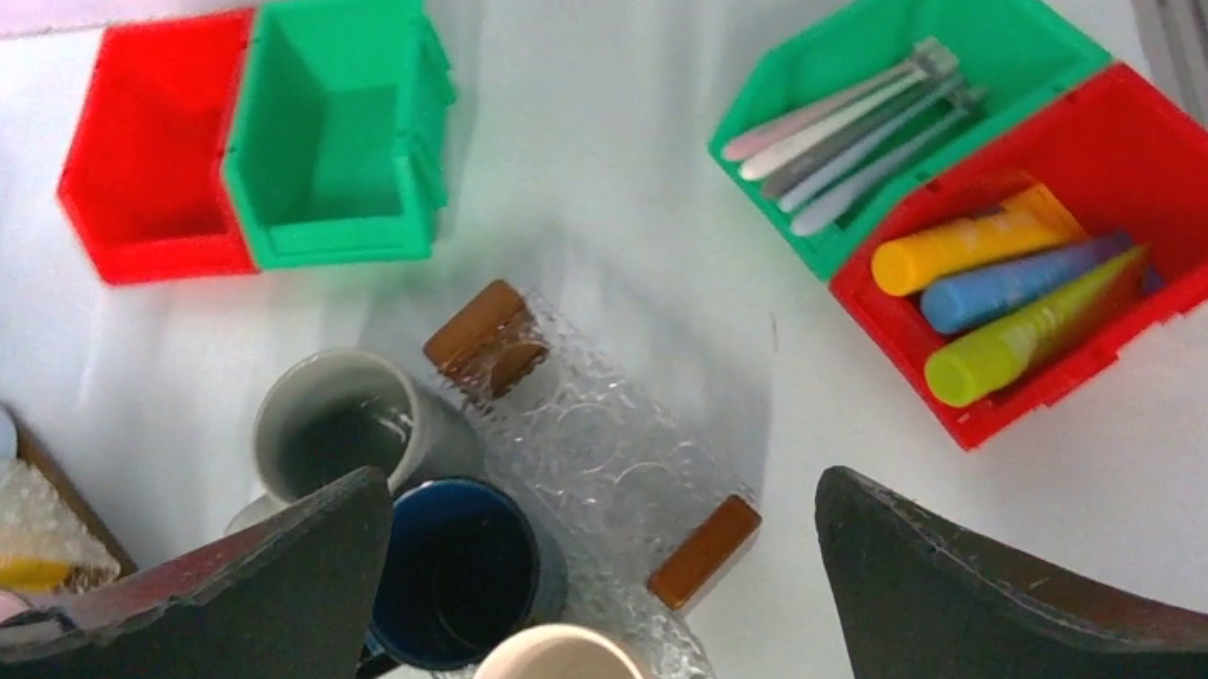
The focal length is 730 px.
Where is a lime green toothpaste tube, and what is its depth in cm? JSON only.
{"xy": [985, 360], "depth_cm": 33.6}
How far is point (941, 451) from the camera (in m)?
0.396
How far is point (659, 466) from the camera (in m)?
0.354
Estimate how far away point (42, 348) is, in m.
0.521
